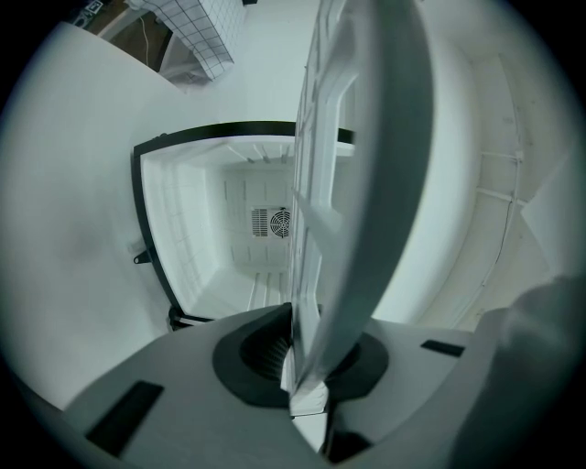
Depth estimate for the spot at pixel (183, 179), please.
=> It's about 25.6 cm away.
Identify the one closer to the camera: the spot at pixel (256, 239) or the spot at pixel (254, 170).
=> Going with the spot at pixel (254, 170).
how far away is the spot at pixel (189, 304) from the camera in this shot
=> That's 29.1 cm.
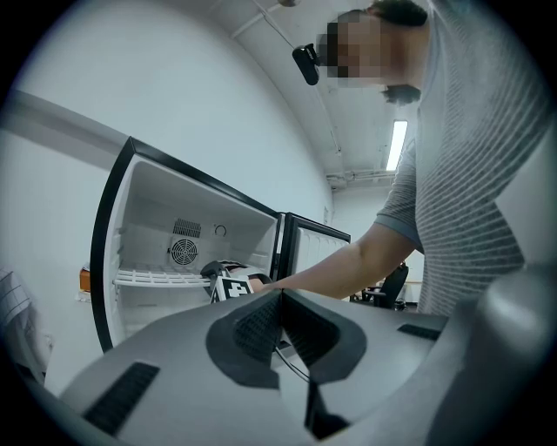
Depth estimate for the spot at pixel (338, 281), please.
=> It's about 22.2 cm away.
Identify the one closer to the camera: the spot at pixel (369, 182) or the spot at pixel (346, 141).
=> Going with the spot at pixel (346, 141).
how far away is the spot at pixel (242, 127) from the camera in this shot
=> That's 92.7 cm.
